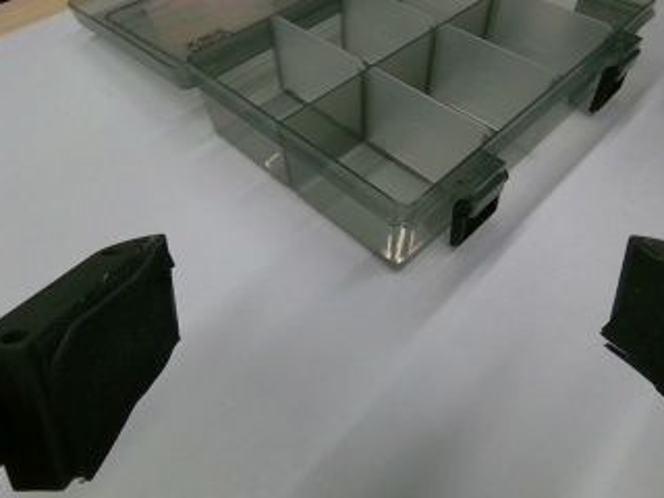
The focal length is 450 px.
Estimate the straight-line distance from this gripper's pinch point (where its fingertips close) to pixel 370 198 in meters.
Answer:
0.046

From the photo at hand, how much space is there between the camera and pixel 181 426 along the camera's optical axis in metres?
0.151

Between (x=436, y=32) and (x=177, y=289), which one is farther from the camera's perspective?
(x=436, y=32)

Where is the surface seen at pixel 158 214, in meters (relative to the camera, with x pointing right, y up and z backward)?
(-0.077, 0.015, -0.205)

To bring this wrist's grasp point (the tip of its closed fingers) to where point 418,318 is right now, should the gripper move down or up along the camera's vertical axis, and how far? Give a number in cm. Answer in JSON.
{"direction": "down", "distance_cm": 2.4}

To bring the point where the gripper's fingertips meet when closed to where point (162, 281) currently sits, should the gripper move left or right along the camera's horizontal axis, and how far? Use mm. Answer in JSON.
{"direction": "left", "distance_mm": 49}

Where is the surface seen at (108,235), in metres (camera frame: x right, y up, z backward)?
(-0.096, 0.006, -0.200)

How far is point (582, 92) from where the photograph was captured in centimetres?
21.2

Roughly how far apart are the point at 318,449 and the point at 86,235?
136mm

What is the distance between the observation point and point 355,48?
260 mm

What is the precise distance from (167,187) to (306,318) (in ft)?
0.320

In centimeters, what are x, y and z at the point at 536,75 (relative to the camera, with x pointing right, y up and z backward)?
(8.7, 7.4, -18.5)

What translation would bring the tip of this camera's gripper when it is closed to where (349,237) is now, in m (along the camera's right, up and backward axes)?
(-0.009, 0.007, -0.080)

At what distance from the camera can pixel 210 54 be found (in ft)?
0.686

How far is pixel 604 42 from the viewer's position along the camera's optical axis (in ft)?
0.623

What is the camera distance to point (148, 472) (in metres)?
0.143

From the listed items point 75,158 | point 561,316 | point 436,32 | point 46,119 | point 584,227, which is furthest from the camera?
point 46,119

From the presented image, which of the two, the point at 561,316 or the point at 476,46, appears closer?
the point at 561,316

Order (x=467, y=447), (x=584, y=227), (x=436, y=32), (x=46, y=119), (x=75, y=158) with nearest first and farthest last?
(x=467, y=447) < (x=584, y=227) < (x=436, y=32) < (x=75, y=158) < (x=46, y=119)

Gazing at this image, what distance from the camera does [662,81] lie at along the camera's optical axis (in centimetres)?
24.0

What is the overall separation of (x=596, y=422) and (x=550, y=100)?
4.87 inches

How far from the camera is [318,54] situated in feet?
0.684

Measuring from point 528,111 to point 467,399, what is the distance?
111 mm

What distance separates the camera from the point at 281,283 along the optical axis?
18.0 centimetres

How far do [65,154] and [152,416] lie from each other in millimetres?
150

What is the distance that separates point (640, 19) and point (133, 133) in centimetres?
25.9
